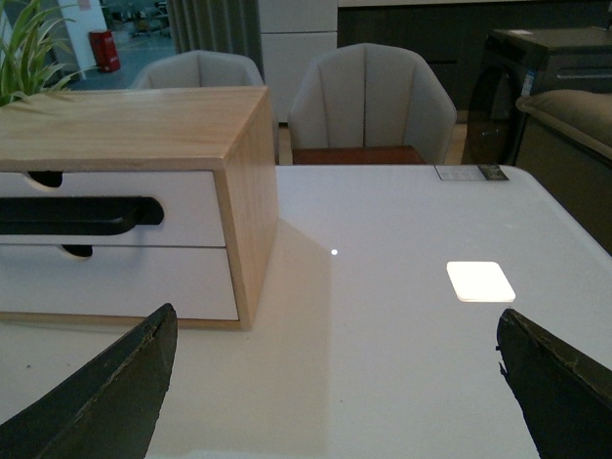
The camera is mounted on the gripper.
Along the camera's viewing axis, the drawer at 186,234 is thirty-seven centimetres out.
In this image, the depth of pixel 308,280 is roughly fifty-three centimetres.
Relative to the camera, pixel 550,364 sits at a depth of eight centimetres.
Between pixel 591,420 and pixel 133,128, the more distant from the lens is pixel 133,128.
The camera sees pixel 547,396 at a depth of eight centimetres.
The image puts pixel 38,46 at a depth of sixty-three centimetres.
